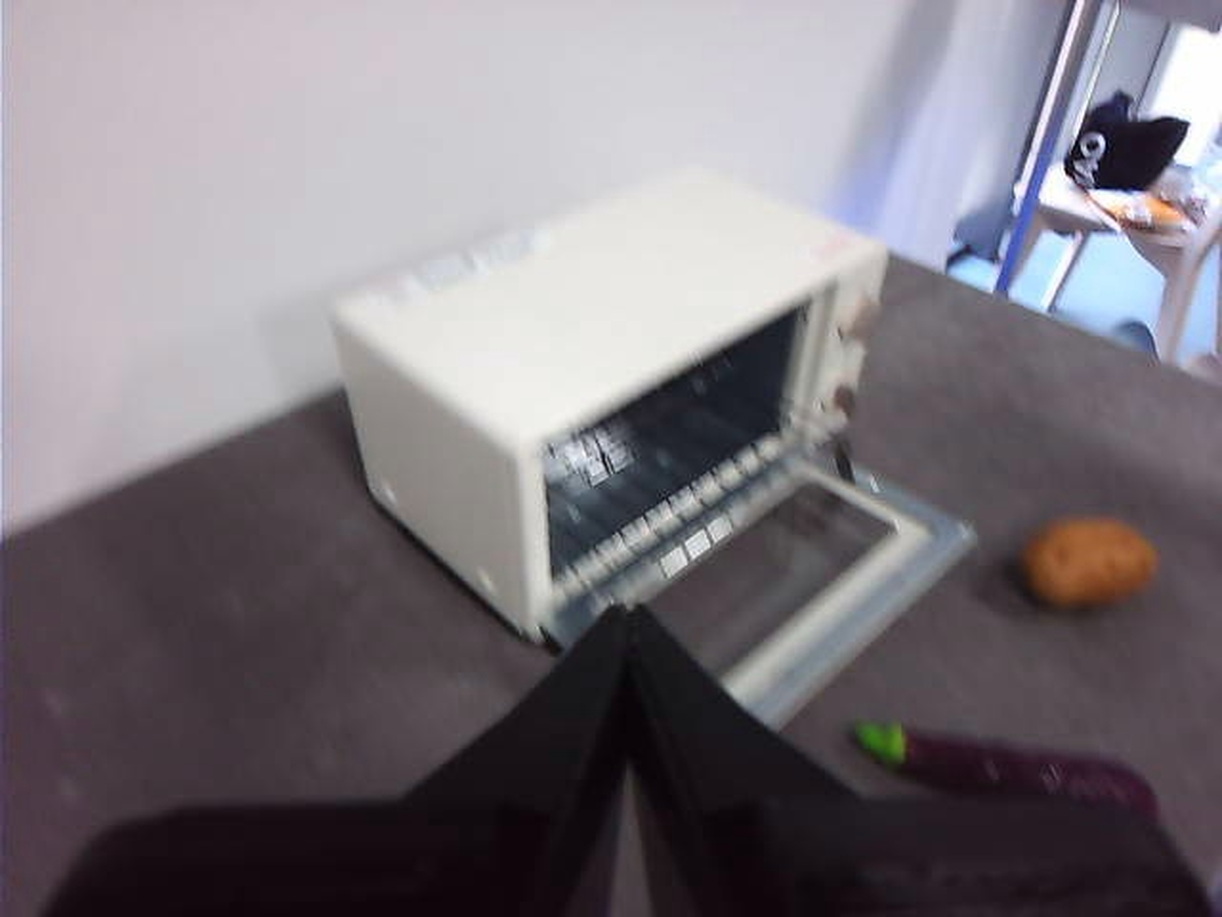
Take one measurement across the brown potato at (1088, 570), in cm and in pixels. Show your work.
Actual size ≈ 6.6 cm
Edge pixels: (1088, 516), (1088, 608)
Apparent size = 608 − 516 = 92 px
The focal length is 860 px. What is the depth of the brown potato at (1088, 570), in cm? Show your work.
Depth = focal length × actual size / apparent size = 860 × 6.6 / 92 = 61.7 cm
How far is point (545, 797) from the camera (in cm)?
7.8
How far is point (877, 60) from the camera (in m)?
1.235
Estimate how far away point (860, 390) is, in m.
0.855
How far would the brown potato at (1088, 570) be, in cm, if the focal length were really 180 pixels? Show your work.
Depth = focal length × actual size / apparent size = 180 × 6.6 / 92 = 12.9 cm
